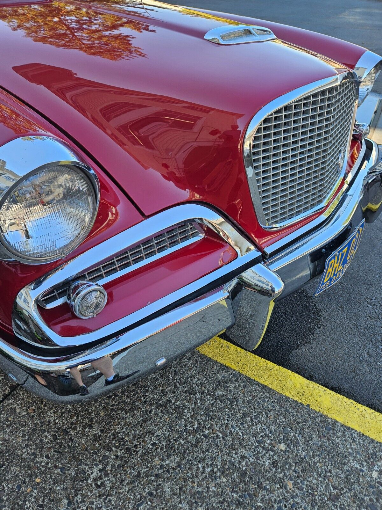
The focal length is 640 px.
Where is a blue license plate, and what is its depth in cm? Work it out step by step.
Pixel: (341, 259)
Edges: (316, 295), (364, 220)
Apparent size = √((364 − 316)² + (295 − 220)²) = 89 px
Actual size ≈ 27.1 cm
Depth = focal length × actual size / apparent size = 640 × 27.1 / 89 = 194.9 cm
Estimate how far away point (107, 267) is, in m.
1.51
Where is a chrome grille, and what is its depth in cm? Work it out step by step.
Pixel: (130, 259)
Edges: (38, 302), (199, 229)
Apparent size = √((199 − 38)² + (302 − 229)²) = 177 px
Actual size ≈ 42.7 cm
Depth = focal length × actual size / apparent size = 640 × 42.7 / 177 = 154.4 cm
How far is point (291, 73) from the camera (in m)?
1.71
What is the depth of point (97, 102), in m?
1.64
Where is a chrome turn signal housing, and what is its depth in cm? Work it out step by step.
Pixel: (86, 299)
Edges: (67, 293), (105, 304)
Apparent size = √((105 − 67)² + (304 − 293)²) = 40 px
Actual size ≈ 8.8 cm
Depth = focal length × actual size / apparent size = 640 × 8.8 / 40 = 140.8 cm
